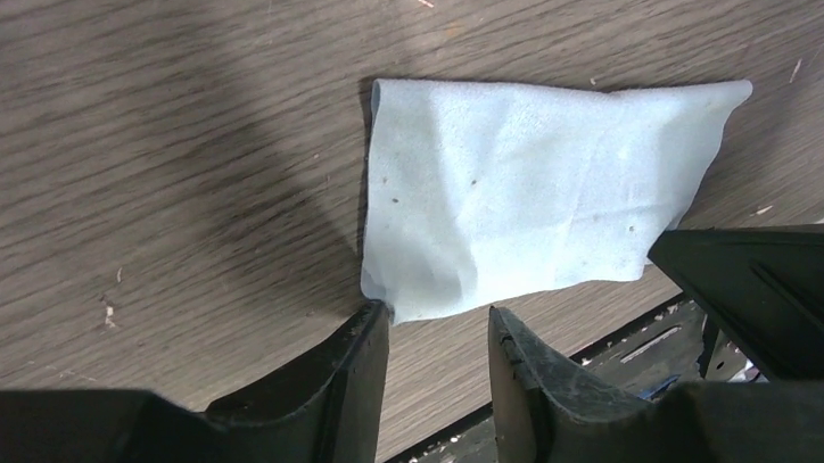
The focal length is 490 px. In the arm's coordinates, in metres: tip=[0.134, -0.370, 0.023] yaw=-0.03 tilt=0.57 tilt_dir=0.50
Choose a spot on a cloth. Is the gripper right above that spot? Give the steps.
Cloth: pixel (533, 180)
Going straight down, the gripper lands at: (425, 303)
Gap right in the image ~ 0.036 m
Gap up in the image ~ 0.035 m
Image right, in the arm's axes = (cos(yaw), sin(yaw)) = (cos(-0.03), sin(-0.03)) = (1.000, -0.030)
Image up, in the arm's axes = (-sin(yaw), cos(yaw)) = (0.030, 1.000)
Move = gap right * image right + gap up * image up = 0.036 * (1.000, -0.030) + 0.035 * (0.030, 1.000) = (0.037, 0.034) m
New position = tip + move = (0.134, -0.370) + (0.037, 0.034) = (0.171, -0.336) m
Distance to move = sqrt(0.037**2 + 0.034**2) = 0.050 m
Lined up (within 0.02 m)? 0.050 >= 0.02, so no
